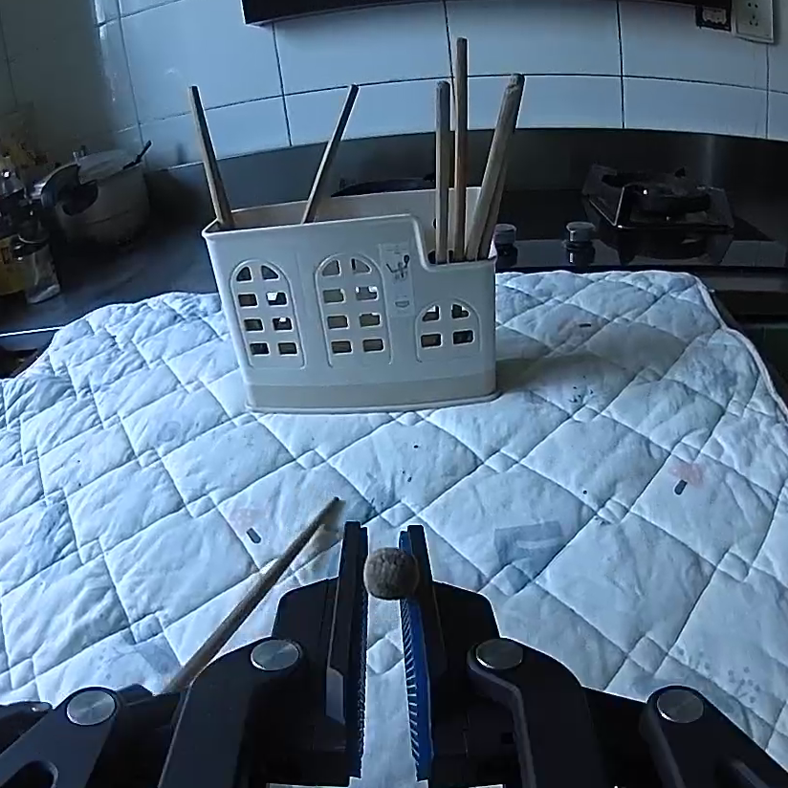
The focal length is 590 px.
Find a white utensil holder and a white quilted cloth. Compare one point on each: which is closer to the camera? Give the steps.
White utensil holder: at (341, 316), depth ≈ 39.5 cm
White quilted cloth: at (645, 514), depth ≈ 30.7 cm
Compare the depths: 30.7 < 39.5
Answer: white quilted cloth
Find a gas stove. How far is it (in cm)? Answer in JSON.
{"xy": [628, 220], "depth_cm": 78.8}
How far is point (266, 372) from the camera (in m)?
0.430
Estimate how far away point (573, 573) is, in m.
0.279
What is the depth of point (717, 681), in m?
0.208
